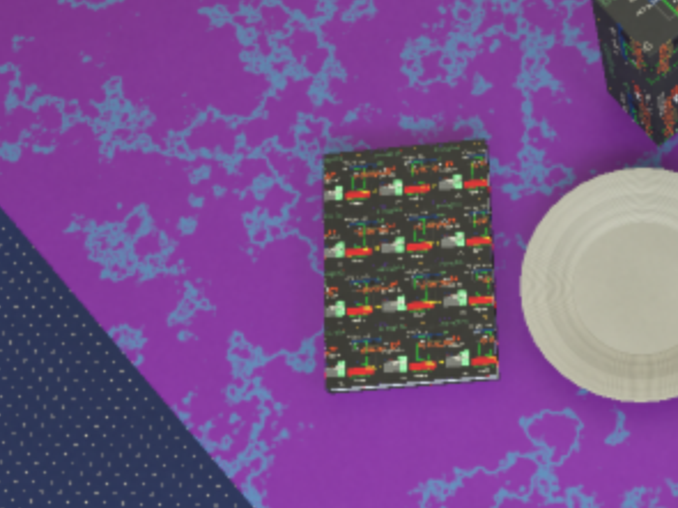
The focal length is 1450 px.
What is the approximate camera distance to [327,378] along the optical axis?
1236mm

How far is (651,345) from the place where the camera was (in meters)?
1.188

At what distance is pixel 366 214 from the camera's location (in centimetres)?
127.1

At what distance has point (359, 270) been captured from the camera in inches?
49.50

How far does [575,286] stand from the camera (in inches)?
48.00

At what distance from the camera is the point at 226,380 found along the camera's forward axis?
4.186 ft
